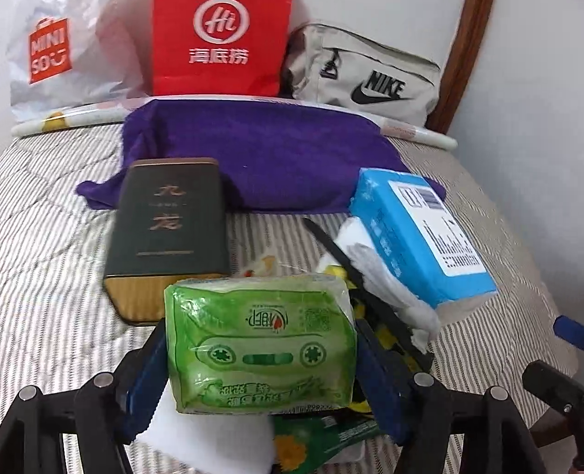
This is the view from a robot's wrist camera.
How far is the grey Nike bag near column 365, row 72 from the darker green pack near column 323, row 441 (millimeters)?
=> 542 mm.
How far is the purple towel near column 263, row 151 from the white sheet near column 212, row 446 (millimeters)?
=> 331 mm.
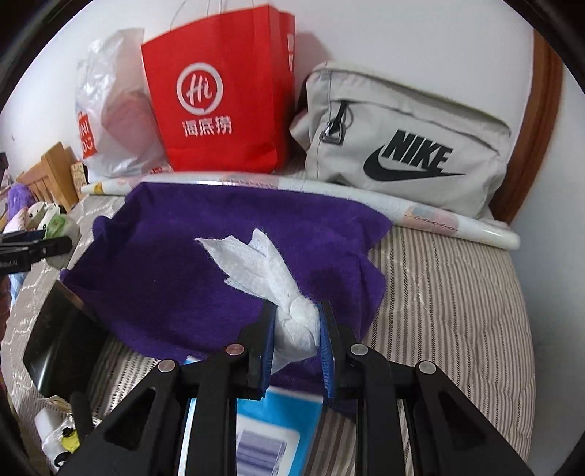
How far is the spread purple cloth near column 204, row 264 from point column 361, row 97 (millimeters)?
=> 279 mm.
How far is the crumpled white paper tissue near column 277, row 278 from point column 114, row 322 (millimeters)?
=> 172 mm.
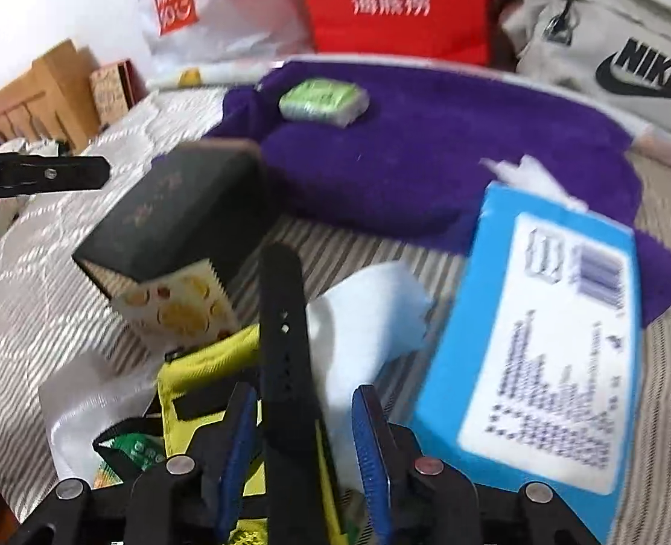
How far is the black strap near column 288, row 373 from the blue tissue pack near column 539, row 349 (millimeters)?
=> 94 mm.
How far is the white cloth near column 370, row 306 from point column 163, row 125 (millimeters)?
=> 409 mm.
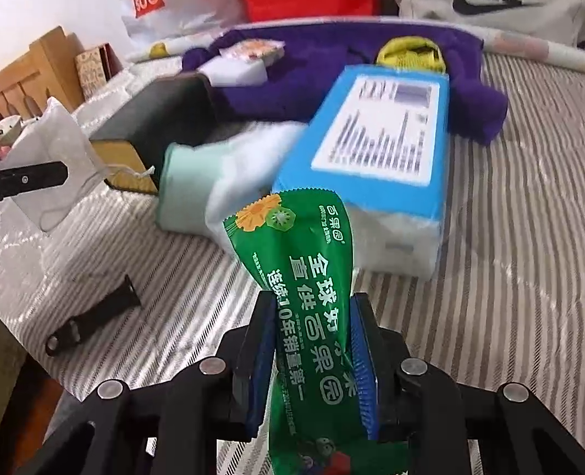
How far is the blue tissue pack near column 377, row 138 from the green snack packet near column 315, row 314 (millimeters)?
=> 114 mm.
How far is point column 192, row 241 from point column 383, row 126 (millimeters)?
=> 157 mm.
